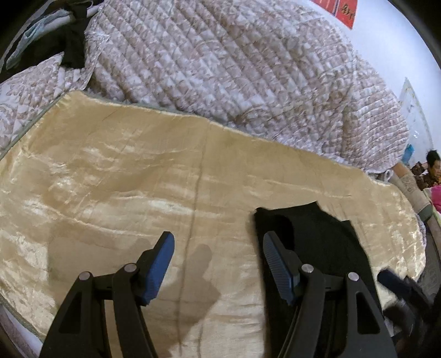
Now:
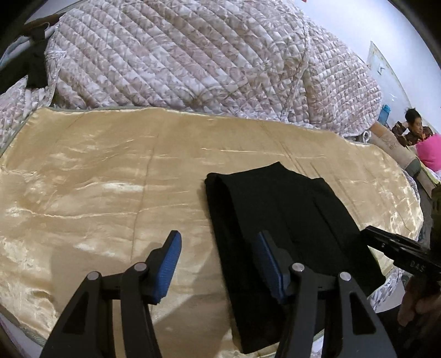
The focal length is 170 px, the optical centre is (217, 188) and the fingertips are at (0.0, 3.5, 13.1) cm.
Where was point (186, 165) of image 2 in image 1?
[235, 193]
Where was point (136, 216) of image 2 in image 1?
[187, 244]
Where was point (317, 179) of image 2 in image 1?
[345, 222]
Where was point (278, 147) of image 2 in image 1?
[313, 183]
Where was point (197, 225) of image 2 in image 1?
[247, 260]
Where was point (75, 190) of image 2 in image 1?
[114, 199]
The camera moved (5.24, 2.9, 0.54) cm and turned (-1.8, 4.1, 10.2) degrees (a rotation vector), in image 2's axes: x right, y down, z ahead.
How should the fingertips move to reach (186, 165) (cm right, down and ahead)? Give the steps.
Same point in image 1: (235, 193)
Lens distortion: small
With the camera's turn undone = (235, 193) rotated by (1.8, -4.1, -10.2) degrees = (223, 185)
Parallax in x = 223 - 186 = 37 px
Pixels from centre = 223 - 217 = 6 px
Depth = (focal length * move right - pixels from centre * move ahead) / parallax = (170 * 5.24 - 6 * 0.54) / 37 = (890.8 - 3.24) / 37 = 887.56 / 37 = 24.0 cm
Right of the camera = (x - centre x) * depth / focal length = (186 - 217) * 24.0 / 170 = -4.4 cm
Down from the camera = (y - centre y) * depth / focal length = (165 - 188) * 24.0 / 170 = -3.2 cm
From the fingertips = (right, down, depth) - fingertips = (-4.4, -3.2, 24.0) - (0.0, 3.5, 13.1) = (-4.4, -6.7, 10.9) cm
Would the fingertips close on that exact spot? no
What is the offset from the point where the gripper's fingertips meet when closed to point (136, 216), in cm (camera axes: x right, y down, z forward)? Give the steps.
Same point in image 1: (187, 244)
Lens distortion: too large to triangulate
Depth ≈ 16.3 cm
Right of the camera ≈ -8.5 cm
Down from the camera ≈ 2.9 cm
From the fingertips = (right, down, depth) - fingertips = (-8.5, 2.9, 16.3) - (0.0, 3.5, 13.1) = (-8.5, -0.6, 3.2) cm
Would the fingertips close on that exact spot? no
